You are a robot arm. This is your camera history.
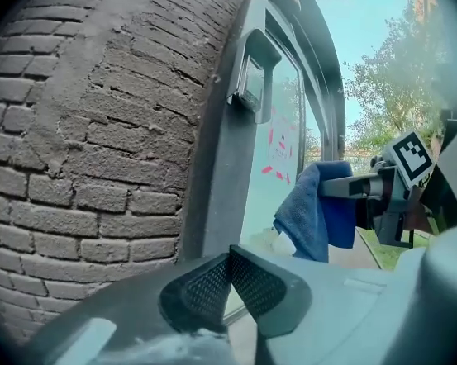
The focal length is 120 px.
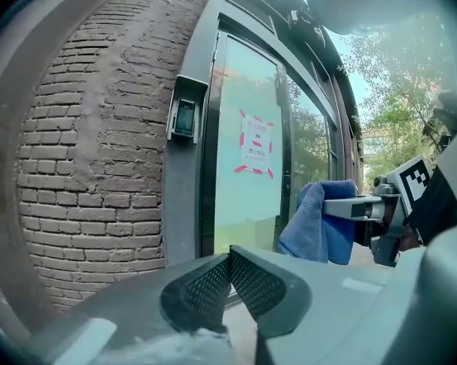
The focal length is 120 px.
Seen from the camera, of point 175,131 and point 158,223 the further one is point 158,223.
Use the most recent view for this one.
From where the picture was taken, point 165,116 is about 53.2 centimetres away.
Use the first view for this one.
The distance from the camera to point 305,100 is 109.4 centimetres.
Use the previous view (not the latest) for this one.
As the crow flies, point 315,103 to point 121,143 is 248.1 centimetres.
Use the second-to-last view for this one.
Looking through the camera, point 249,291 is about 7.4 centimetres away.
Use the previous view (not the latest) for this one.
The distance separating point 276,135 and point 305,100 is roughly 85.1 centimetres.
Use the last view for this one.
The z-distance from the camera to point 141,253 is 47.2 centimetres.
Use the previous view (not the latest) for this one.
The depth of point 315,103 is 161.2 centimetres.
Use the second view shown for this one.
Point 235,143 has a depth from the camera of 82.4 centimetres.
